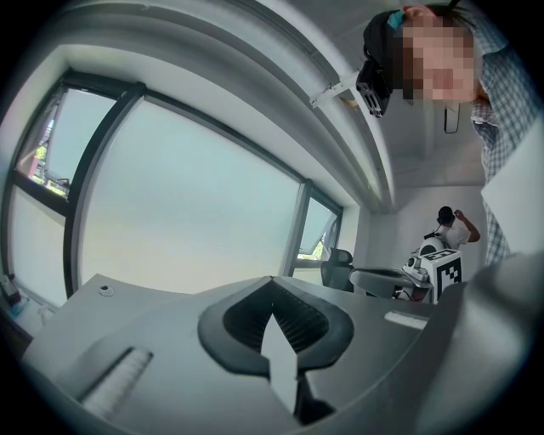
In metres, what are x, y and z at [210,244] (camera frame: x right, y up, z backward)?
(-0.419, -0.199, -0.826)

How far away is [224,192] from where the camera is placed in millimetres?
885

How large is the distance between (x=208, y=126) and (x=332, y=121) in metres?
0.896

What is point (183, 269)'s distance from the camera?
0.714 meters

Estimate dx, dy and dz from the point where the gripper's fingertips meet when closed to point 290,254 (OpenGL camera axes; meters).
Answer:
(0.174, -0.319, -1.078)

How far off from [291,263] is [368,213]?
190.1 cm

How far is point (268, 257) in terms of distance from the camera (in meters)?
1.125

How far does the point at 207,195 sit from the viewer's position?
0.814 m

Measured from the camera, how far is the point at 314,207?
5.314 ft

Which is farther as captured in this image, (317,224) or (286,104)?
(317,224)

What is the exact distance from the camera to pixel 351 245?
157.2cm

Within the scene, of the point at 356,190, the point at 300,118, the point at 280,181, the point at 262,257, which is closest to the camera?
the point at 300,118

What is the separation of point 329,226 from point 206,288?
5.816ft

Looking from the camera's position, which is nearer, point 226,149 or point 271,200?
point 226,149

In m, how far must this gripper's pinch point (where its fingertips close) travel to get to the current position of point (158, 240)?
0.871

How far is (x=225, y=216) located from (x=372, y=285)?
0.891 m

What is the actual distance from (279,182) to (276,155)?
24.8 cm

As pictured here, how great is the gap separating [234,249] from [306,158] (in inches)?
36.25

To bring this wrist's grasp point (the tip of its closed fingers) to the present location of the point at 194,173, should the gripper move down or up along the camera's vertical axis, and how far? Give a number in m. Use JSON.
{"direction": "up", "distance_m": 0.329}

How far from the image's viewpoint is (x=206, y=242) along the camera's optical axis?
81.3cm

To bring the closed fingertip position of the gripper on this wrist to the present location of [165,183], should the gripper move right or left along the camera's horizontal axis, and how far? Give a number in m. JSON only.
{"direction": "left", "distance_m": 0.656}

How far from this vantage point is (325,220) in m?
1.860

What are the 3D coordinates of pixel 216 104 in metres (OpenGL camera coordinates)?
(-0.337, 0.688, -0.606)

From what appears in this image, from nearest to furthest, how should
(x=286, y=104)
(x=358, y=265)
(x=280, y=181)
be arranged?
(x=286, y=104)
(x=280, y=181)
(x=358, y=265)

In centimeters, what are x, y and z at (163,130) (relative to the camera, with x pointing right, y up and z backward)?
(-70.2, 55.8, -59.8)

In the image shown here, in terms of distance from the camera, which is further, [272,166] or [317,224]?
[317,224]

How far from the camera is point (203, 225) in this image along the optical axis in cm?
80.0
